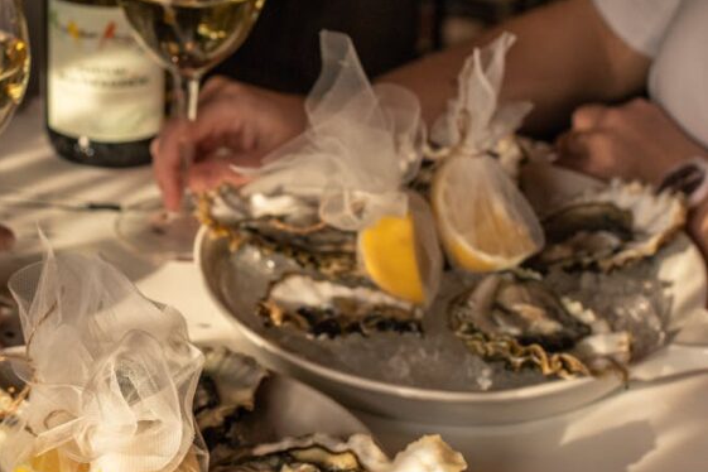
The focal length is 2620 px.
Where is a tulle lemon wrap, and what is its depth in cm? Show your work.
Location: (365, 173)
Endpoints: (321, 35), (419, 307)
Size in the image = √((419 - 321)² + (307 - 35)²) = 289 px
Actual size ≈ 14.2 cm
Distance = focal length × actual size / size in the image = 2620 × 14.2 / 289 = 128.7 cm
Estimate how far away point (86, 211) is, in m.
1.475
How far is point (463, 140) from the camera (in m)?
1.327
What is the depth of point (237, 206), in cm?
137.2
